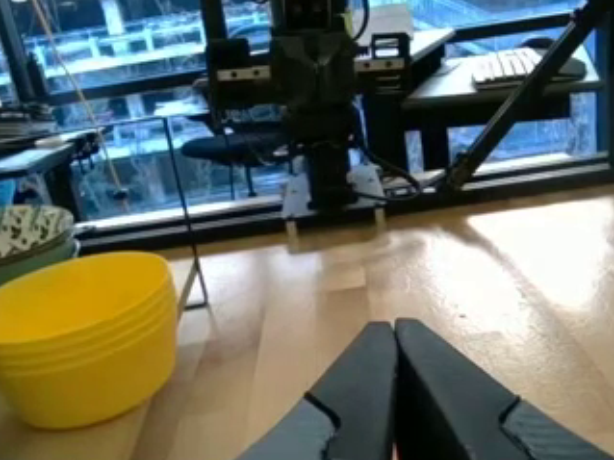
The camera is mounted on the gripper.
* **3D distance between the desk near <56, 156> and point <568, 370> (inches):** 76.7
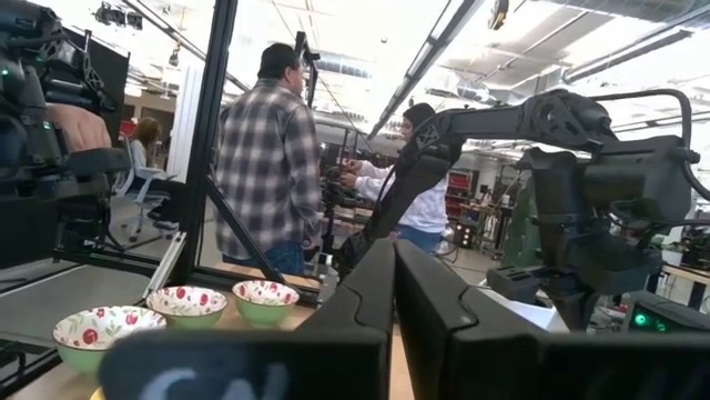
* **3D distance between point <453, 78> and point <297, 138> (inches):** 158.4
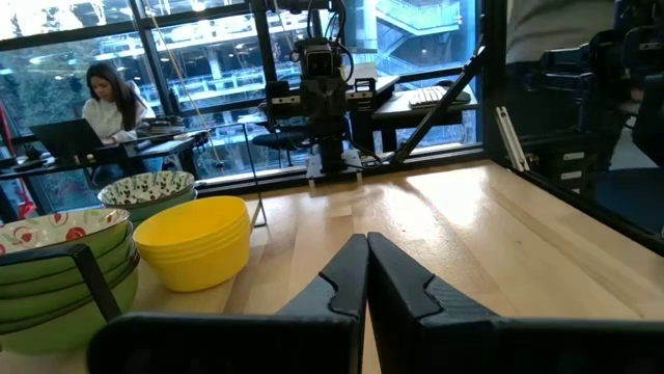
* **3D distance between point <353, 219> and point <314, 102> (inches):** 8.4
